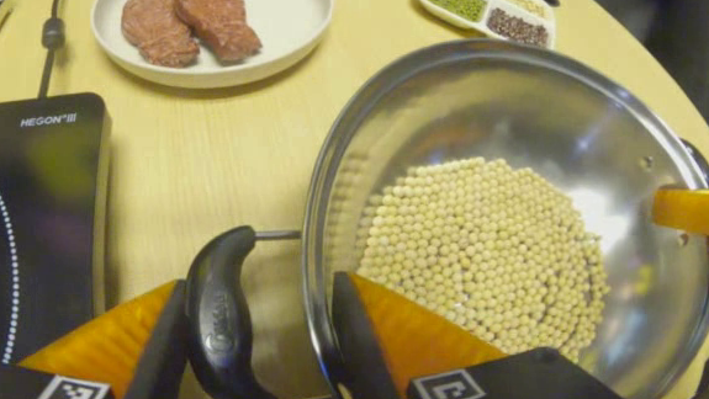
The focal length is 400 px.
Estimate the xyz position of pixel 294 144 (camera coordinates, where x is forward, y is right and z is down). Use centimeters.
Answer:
(25.8, -4.0, -4.1)

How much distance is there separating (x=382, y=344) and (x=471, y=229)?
0.469ft

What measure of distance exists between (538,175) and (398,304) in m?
0.19

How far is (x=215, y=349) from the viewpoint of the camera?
0.382 feet

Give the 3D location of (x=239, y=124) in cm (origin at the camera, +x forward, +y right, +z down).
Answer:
(25.6, -7.8, -5.7)

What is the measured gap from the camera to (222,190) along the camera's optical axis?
230mm

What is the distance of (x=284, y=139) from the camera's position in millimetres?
258

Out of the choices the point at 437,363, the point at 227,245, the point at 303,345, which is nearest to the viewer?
the point at 437,363

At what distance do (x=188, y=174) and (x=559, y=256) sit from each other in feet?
0.83

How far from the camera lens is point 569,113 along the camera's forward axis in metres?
0.25

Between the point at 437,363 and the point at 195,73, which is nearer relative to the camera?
the point at 437,363

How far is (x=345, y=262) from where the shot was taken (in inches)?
7.85

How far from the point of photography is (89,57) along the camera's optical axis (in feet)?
0.82

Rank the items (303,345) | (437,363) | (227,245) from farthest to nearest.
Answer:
(303,345), (227,245), (437,363)

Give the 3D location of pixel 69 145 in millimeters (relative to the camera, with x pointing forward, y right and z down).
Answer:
(158, -141, -24)

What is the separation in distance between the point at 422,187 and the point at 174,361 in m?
0.18

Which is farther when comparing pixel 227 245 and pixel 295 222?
pixel 295 222

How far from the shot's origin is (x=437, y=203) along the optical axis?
24.2cm

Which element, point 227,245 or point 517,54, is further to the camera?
point 517,54

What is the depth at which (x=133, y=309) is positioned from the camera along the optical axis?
0.12 meters

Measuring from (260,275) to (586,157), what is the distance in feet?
0.79

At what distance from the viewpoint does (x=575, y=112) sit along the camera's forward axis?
0.25 meters

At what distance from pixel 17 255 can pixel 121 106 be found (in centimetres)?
16.1
